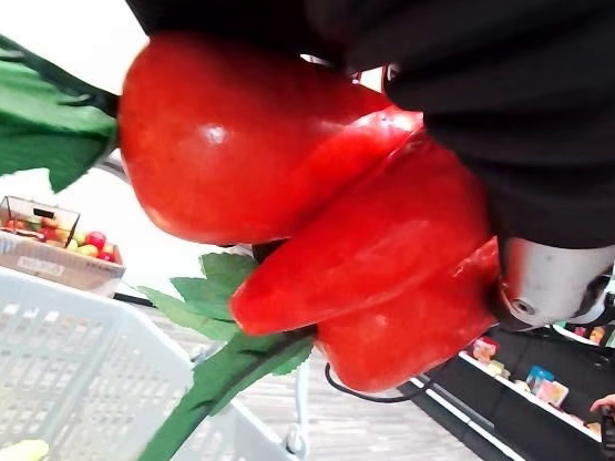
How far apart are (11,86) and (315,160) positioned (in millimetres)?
65

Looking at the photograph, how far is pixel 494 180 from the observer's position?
6.3cm

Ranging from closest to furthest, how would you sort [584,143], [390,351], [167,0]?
1. [584,143]
2. [167,0]
3. [390,351]

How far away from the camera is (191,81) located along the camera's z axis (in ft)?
0.240

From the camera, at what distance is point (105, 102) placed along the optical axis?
0.258 ft

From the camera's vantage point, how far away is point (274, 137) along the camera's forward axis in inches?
3.00

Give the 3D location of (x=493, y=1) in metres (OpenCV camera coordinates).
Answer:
(0.023, -0.028, 0.043)

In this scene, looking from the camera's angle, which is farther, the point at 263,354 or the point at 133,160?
the point at 263,354

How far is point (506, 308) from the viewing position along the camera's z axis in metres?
0.093

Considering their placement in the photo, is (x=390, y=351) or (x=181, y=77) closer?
(x=181, y=77)

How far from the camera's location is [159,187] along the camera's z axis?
3.07 inches

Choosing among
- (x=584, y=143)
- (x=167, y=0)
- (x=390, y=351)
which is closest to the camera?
(x=584, y=143)

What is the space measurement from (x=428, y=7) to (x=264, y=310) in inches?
2.67

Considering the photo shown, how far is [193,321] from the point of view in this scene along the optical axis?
0.131m

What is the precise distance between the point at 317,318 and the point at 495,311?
55 millimetres

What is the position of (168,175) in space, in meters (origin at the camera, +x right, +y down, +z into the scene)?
(-0.031, -0.012, 0.076)

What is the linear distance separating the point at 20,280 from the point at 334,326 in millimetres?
264

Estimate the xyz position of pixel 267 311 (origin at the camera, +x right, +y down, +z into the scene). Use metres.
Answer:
(-0.010, 0.021, 0.083)

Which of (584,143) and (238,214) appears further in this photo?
(238,214)

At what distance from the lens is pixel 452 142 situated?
6.2cm

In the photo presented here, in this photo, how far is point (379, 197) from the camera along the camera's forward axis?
81mm
